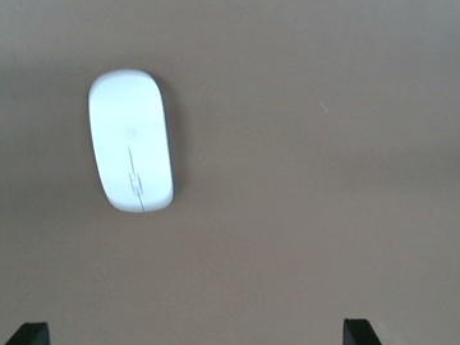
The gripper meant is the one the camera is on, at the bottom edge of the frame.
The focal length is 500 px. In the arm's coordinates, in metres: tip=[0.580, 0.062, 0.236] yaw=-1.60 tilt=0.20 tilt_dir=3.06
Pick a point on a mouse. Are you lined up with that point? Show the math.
Mouse: at (125, 104)
Spot straight below the gripper: (220, 133)
Gap right in the picture ≈ -0.073 m
Gap up in the picture ≈ 0.027 m
Picture right, in the arm's axes = (cos(yaw), sin(yaw)) = (cos(-1.60), sin(-1.60)) = (-0.029, -1.000)
Picture up, in the arm's axes = (-sin(yaw), cos(yaw)) = (1.000, -0.029)
Move = gap right · picture right + gap up · picture up = -0.073 · (-0.029, -1.000) + 0.027 · (1.000, -0.029) = (0.029, 0.072) m
Target = tip + move = (0.580, 0.062) + (0.029, 0.072) = (0.609, 0.134) m
Length of the move = √(0.029² + 0.072²) = 0.078 m
Lined up (within 0.02 m)? 0.078 ≥ 0.02, so no
